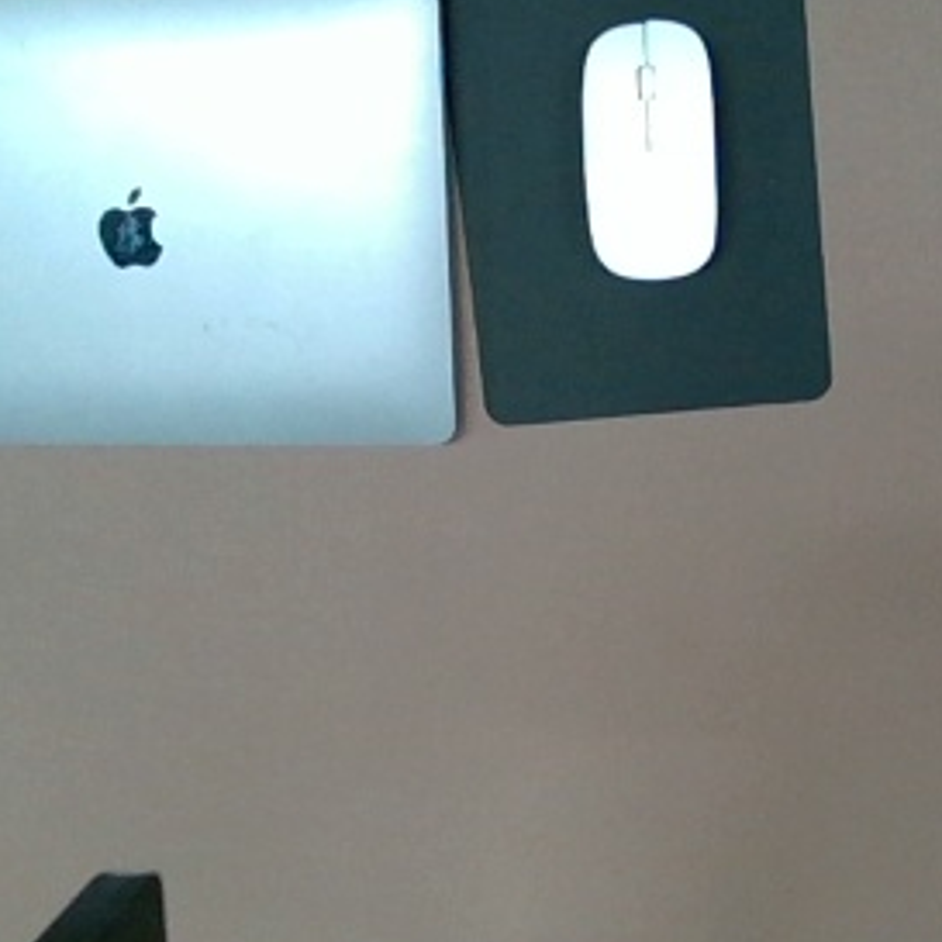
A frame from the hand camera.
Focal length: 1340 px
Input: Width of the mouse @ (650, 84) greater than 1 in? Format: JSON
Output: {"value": true}
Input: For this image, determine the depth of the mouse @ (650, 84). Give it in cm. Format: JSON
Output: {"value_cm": 59.3}
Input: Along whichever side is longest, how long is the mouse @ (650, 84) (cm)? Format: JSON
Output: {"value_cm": 11.6}
